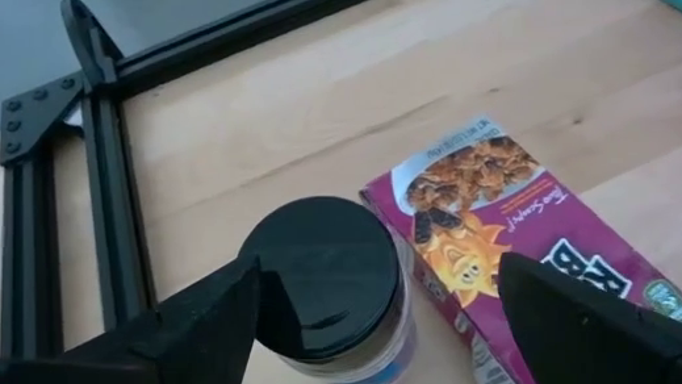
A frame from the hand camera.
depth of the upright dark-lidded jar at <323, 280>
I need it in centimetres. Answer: Somewhere near 11.0 cm.
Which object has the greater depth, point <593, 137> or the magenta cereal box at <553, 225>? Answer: I think point <593, 137>.
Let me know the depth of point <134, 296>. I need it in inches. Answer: I'd say 8.6 in.
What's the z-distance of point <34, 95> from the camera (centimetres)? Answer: About 30.5 cm from the camera.
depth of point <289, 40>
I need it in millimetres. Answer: Approximately 319 mm.
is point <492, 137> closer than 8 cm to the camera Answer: nope
